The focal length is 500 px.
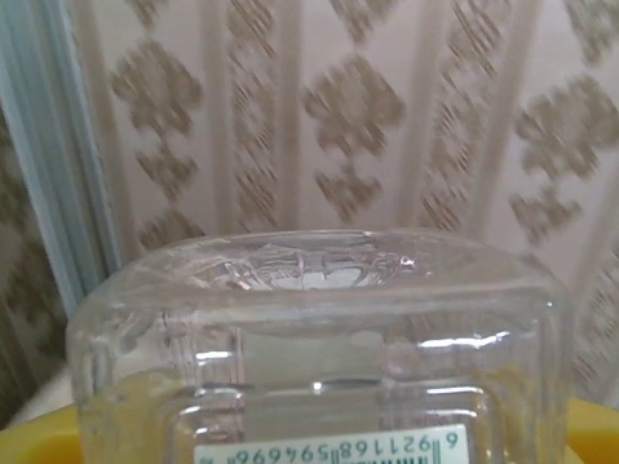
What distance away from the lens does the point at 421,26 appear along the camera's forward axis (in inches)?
11.84

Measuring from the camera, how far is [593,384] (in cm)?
43.3

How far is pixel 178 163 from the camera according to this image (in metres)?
0.39

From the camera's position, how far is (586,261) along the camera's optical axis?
0.37m

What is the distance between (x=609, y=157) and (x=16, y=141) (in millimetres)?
404

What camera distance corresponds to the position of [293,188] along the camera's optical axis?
0.38 metres

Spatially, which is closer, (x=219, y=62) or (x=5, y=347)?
(x=219, y=62)

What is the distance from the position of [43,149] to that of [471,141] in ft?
0.99

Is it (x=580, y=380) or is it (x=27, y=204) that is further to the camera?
(x=580, y=380)

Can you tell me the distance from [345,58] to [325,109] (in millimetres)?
37

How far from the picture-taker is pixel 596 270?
372 mm

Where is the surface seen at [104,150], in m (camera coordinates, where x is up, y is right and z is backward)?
(0.064, -0.160, -0.395)

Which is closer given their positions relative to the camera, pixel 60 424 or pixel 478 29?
pixel 60 424

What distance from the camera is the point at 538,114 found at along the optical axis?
316mm

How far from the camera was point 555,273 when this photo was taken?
379 millimetres

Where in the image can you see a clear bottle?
[319, 385]

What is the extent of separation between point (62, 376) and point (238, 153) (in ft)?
0.62

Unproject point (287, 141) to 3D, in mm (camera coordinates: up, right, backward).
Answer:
(65, -16, -361)
